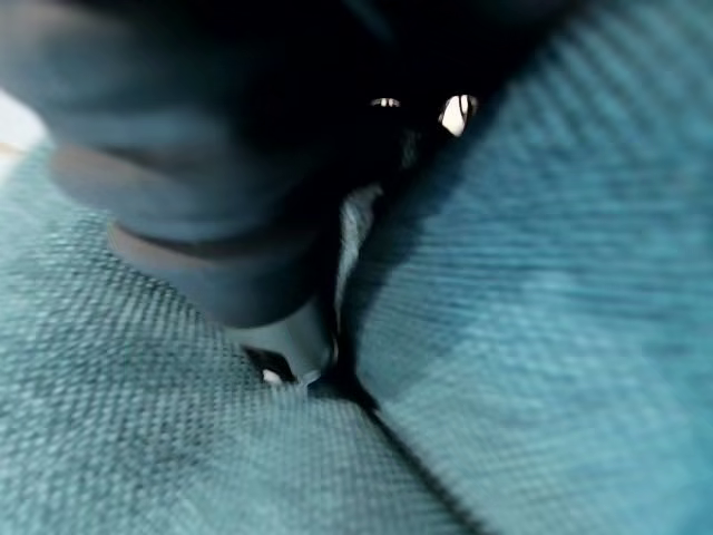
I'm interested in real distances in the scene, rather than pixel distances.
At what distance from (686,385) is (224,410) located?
73 mm

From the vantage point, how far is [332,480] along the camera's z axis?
6.8 centimetres

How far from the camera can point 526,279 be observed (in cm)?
5.6

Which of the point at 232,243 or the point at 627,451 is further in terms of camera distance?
the point at 232,243

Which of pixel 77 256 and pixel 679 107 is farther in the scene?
pixel 77 256

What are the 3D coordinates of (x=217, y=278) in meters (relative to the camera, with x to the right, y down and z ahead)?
(-0.024, -0.001, 0.070)

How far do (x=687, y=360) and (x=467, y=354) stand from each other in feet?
0.095

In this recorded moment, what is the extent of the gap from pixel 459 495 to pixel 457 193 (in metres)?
0.057

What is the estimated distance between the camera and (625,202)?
0.046 m

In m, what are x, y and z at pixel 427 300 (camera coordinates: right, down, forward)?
(0.017, 0.003, 0.068)

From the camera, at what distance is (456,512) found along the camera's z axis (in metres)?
0.067

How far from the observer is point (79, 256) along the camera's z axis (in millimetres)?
70

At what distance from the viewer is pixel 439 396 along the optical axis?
0.225 feet

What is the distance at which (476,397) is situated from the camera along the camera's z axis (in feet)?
0.207

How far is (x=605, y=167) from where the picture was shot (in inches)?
1.87

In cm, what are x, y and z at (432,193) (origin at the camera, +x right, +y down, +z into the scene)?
(1.8, -1.7, 6.7)

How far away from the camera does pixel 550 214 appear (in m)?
0.053

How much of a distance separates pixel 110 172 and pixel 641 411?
3.16 inches

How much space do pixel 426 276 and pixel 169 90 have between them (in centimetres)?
5.0

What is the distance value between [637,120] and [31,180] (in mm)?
101
